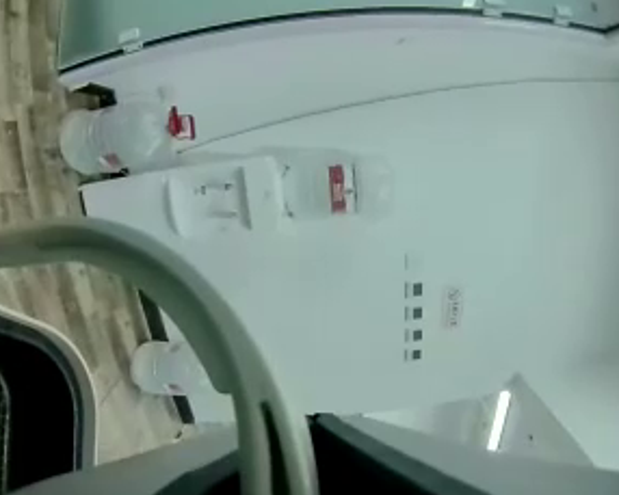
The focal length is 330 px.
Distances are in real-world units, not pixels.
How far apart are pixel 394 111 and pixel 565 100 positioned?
0.904 metres

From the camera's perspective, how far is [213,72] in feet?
4.190

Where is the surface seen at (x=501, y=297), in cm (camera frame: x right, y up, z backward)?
(102.3, -25.8, -157.4)

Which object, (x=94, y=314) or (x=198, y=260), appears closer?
(x=94, y=314)

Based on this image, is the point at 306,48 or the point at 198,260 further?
the point at 198,260

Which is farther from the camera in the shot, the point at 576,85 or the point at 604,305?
the point at 604,305

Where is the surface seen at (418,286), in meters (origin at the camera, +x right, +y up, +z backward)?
(0.541, -0.190, -1.553)

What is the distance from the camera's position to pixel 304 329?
161.1cm

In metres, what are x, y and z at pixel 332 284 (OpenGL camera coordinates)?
(0.109, -0.176, -1.547)

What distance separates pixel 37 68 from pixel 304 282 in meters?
1.425

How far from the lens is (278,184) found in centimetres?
119.1

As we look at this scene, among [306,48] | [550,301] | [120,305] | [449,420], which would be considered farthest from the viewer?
[449,420]

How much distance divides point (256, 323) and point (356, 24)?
1.377 meters

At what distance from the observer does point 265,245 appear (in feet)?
4.893

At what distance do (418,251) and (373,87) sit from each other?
0.772m

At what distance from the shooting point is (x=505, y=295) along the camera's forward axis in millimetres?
1573

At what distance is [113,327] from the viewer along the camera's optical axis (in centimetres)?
132.3

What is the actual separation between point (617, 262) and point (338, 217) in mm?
1773

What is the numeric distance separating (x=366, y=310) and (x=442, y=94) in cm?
107.2

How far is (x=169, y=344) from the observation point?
151.1cm

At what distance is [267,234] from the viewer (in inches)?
47.52

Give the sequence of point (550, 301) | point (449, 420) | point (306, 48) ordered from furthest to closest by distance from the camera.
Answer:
1. point (449, 420)
2. point (550, 301)
3. point (306, 48)

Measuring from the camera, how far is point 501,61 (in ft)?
4.117
